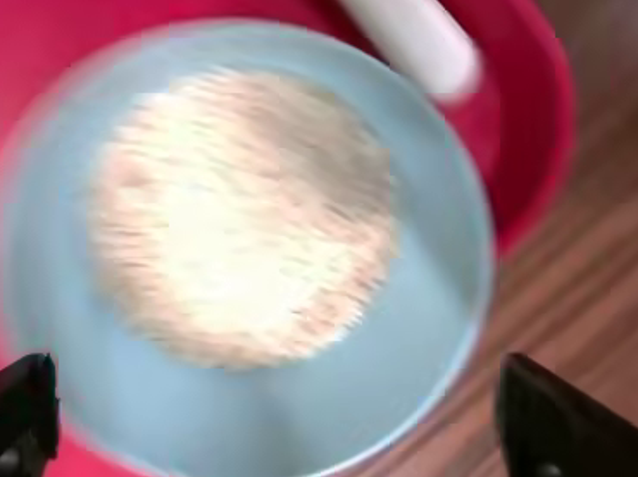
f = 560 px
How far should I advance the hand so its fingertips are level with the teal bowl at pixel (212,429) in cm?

around 5.3 cm

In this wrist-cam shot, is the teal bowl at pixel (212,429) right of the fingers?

nope

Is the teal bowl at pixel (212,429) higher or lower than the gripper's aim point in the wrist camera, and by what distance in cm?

down 7.4 cm

